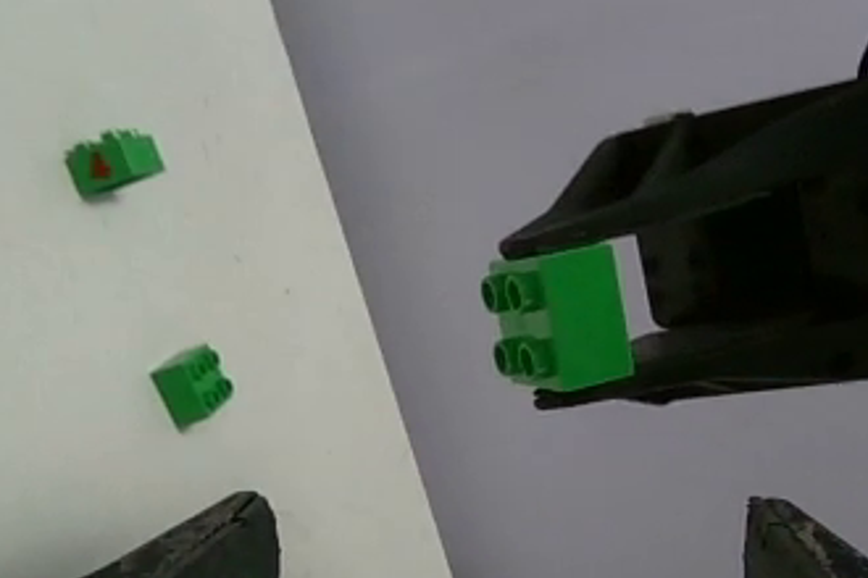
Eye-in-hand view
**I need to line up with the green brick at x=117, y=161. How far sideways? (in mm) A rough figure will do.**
Roughly 201 millimetres left for the green brick at x=117, y=161.

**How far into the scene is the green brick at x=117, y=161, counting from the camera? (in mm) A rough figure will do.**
Around 493 millimetres.

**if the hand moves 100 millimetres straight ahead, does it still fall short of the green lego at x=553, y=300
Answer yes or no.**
no

